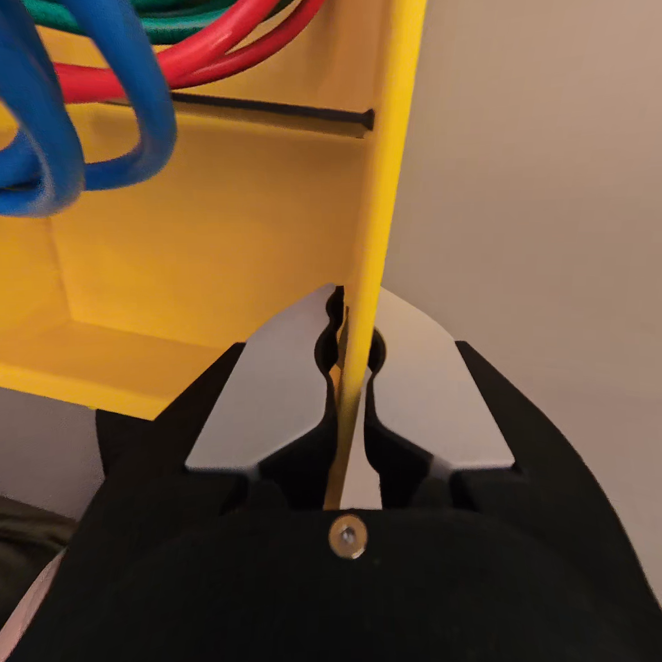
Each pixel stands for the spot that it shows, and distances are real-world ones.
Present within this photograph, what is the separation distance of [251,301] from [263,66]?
0.379 ft

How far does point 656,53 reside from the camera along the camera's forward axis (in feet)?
0.360

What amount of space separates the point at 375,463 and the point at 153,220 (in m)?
0.181

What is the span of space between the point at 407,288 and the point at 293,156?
88mm

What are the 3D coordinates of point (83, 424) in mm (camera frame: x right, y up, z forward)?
(-195, -72, 284)

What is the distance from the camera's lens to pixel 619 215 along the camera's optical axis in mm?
137

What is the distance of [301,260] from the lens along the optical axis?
0.179 m

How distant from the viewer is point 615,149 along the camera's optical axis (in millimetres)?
126

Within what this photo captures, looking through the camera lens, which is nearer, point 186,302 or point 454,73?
point 454,73

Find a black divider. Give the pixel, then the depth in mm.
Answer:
(312, 112), 100 mm

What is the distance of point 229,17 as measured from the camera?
7.9 centimetres

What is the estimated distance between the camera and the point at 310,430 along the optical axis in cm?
7.3

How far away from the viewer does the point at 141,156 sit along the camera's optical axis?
0.256 ft

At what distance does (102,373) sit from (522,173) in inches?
9.54

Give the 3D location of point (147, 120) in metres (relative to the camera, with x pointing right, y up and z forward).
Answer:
(-0.036, 0.042, 0.065)

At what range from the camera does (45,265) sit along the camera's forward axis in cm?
21.1

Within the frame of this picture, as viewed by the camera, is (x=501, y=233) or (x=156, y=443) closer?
(x=156, y=443)

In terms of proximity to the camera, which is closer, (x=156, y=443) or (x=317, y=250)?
(x=156, y=443)

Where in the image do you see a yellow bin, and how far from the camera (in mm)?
(403, 84), 65 mm
